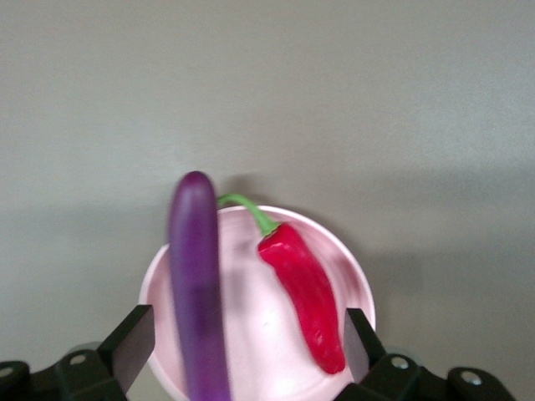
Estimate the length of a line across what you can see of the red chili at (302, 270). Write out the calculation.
Physical size ≈ 3.3 cm
Edge pixels: (281, 283), (318, 261)
Size in pixels = sqrt((318 - 281)^2 + (283 - 261)^2) = 43 px
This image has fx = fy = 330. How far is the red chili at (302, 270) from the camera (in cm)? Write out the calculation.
Distance = focal length * physical size / size in pixels = 330 * 3.3 / 43 = 25.3 cm
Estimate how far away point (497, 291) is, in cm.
27.2
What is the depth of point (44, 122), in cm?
30.1
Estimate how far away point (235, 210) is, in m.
0.26
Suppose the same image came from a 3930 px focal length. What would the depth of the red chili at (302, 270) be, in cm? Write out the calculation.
Distance = focal length * physical size / size in pixels = 3930 * 3.3 / 43 = 301.6 cm
